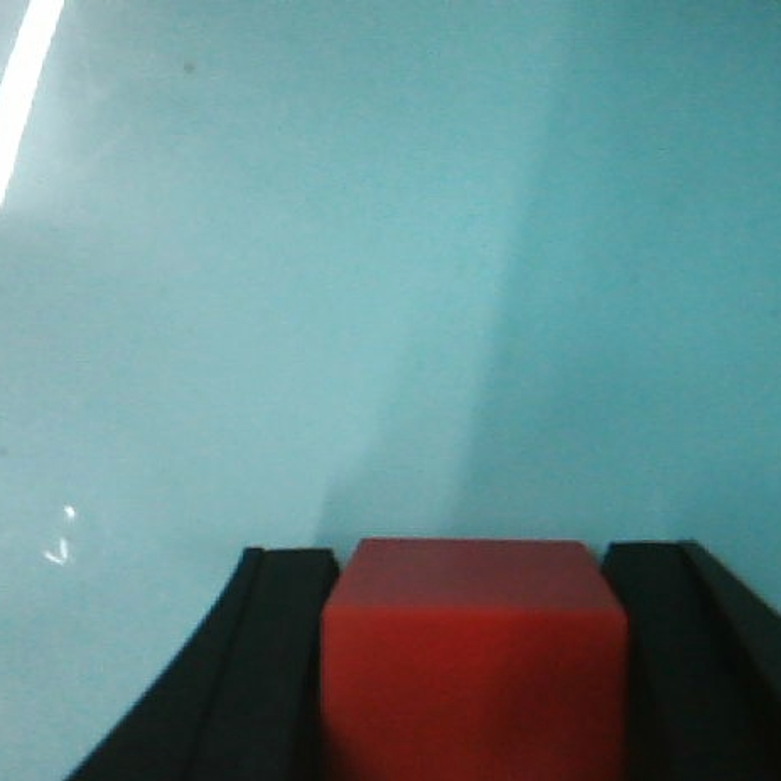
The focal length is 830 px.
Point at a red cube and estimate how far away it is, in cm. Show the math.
Position in the image: (474, 675)
Opposite edges: (323, 673), (626, 673)
Span in the image = 626 - 323 = 303 px
Real span ≈ 3.3 cm
Distance from the camera = focal length · real span / span in the image = 830 · 3.3 / 303 = 9.0 cm
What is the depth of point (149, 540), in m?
0.14
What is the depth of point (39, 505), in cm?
14.0
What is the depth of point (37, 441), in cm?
13.9
